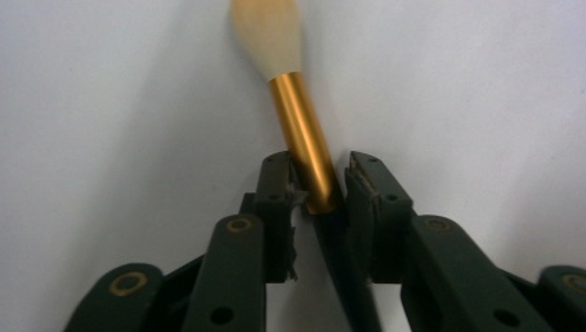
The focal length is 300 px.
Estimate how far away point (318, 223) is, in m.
0.090
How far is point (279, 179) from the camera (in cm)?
7.9
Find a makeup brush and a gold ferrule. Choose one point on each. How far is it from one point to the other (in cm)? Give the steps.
Makeup brush: pixel (266, 18), depth ≈ 9.9 cm
Gold ferrule: pixel (297, 119), depth ≈ 8.7 cm
Gap across the image ≈ 3.7 cm
Depth gap = 9.9 - 8.7 = 1.2 cm
Straight-line distance = √(gap across the image² + depth gap²) = √(3.7² + 1.2²) = 3.9 cm
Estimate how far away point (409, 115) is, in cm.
10.7
